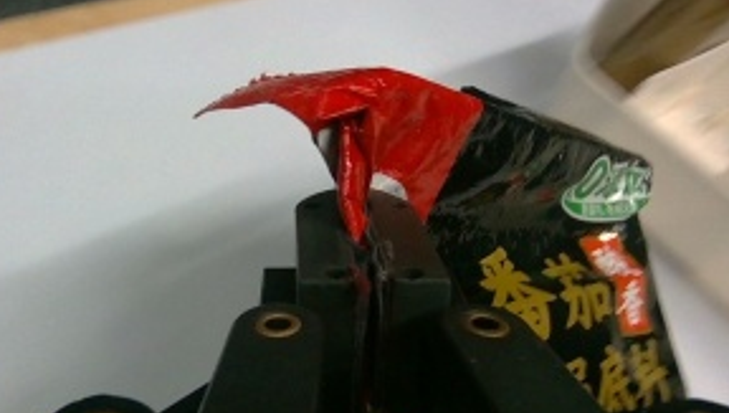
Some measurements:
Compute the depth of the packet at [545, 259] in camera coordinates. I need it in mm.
145
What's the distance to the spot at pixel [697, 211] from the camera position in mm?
258
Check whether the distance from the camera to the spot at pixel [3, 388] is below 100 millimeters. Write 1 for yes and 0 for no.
0
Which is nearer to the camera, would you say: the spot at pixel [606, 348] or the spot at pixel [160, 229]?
spot at pixel [606, 348]
